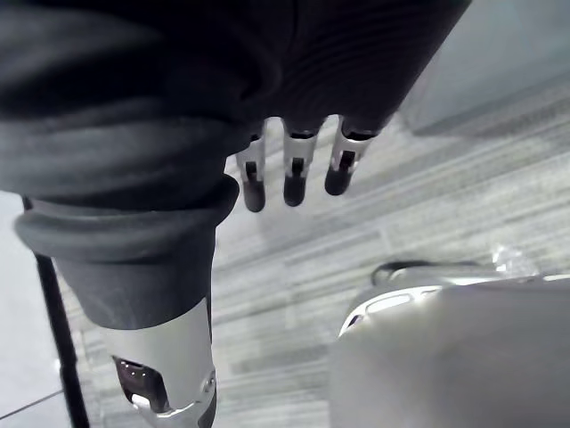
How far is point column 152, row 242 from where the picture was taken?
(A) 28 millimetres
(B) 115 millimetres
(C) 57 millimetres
(C) 57 millimetres
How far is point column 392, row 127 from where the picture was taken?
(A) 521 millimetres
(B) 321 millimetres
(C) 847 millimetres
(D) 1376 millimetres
(A) 521 millimetres
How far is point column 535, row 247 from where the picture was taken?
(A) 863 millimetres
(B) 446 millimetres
(B) 446 millimetres
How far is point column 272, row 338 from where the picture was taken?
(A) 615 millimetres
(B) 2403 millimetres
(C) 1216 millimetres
(A) 615 millimetres
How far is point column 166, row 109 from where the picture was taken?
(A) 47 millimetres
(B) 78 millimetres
(A) 47 millimetres
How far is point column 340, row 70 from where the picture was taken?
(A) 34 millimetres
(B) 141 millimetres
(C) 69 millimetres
(C) 69 millimetres
